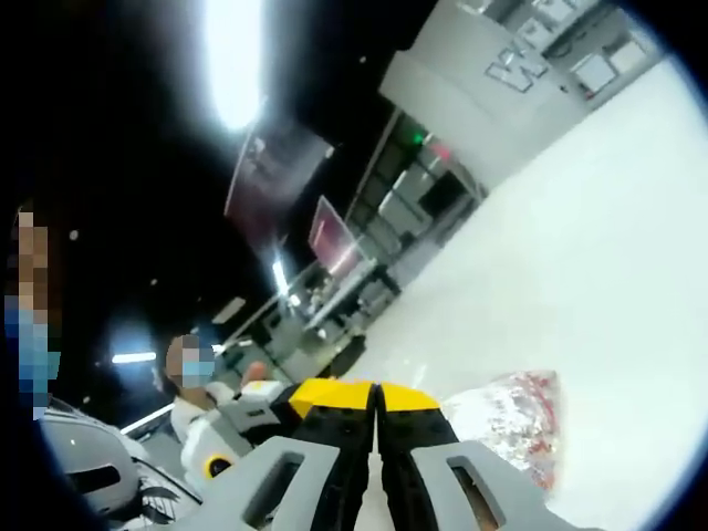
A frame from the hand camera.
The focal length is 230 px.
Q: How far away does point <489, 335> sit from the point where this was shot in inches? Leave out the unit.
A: 8.1
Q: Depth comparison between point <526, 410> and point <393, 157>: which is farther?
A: point <393, 157>
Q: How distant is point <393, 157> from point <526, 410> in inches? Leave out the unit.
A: 171.7
